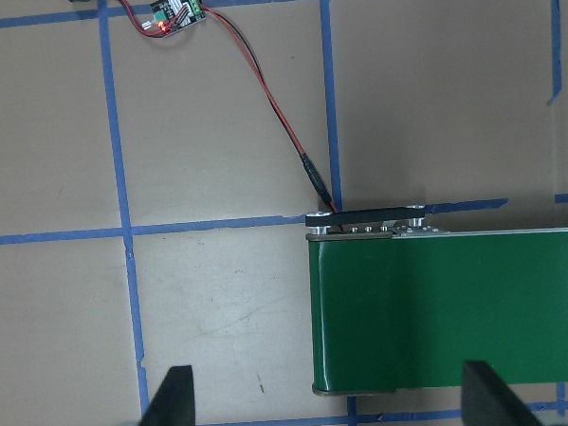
How far apart are the point at (166, 122) and the point at (54, 155) in real space, point to point?
The estimated distance from the point at (54, 155) to the point at (166, 122) is 0.134 m.
Work out how far the point at (54, 155) is from the camera's viewpoint.
The point at (54, 155) sits 0.502 m from the camera.
Range to the point at (483, 158)?
From where the picture was taken, the point at (483, 158) is about 0.485 m away.
For this image, determine the depth of the point at (166, 122).
The estimated depth of the point at (166, 122) from the camera is 0.494 m.
The point at (324, 346) is how far from the camera?
The estimated depth of the point at (324, 346) from the camera is 0.430 m.
Work out how far the point at (324, 346) is from the point at (380, 367).
Going straight from the point at (324, 346) to the point at (380, 367) covers 0.059 m.
